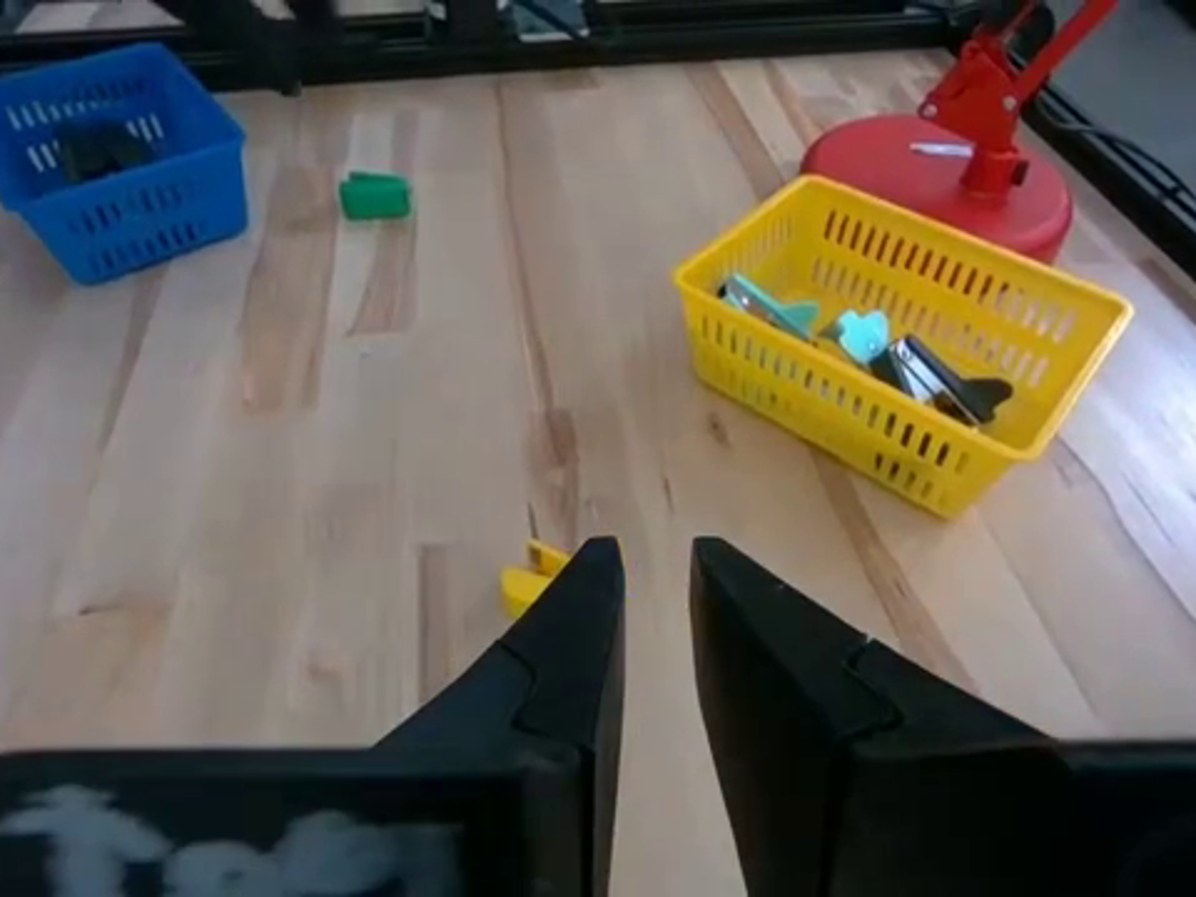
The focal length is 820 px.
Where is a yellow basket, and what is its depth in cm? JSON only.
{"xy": [1017, 322], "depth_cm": 34.9}
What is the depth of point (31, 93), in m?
0.458
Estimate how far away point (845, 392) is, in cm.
30.3
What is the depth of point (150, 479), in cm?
32.9
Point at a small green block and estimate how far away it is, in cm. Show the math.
Position in the image: (377, 195)
Endpoints: (340, 195), (409, 195)
Span in the image = 409 − 340 = 69 px
Real span ≈ 3.9 cm
Depth = focal length × real span / span in the image = 820 × 3.9 / 69 = 46.3 cm
